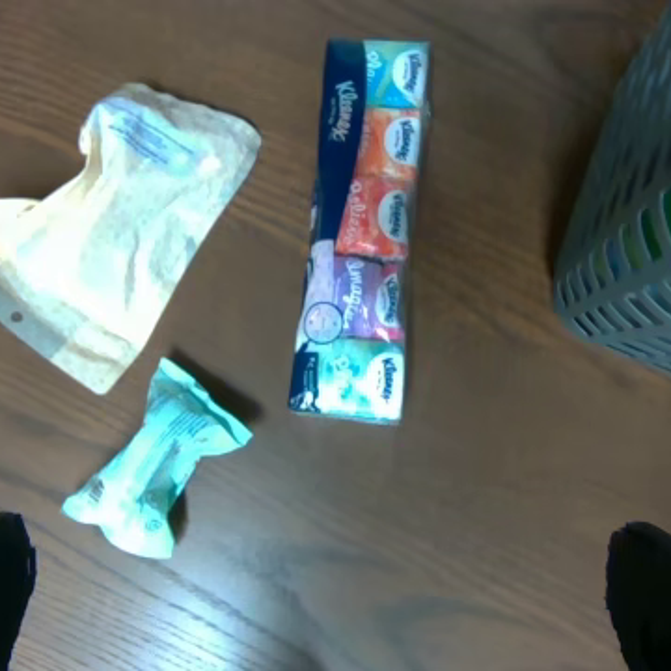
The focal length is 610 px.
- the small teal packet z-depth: 394 millimetres.
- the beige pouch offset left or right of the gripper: Left 152 millimetres.
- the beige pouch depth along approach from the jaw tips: 344 millimetres.
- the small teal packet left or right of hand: Left.
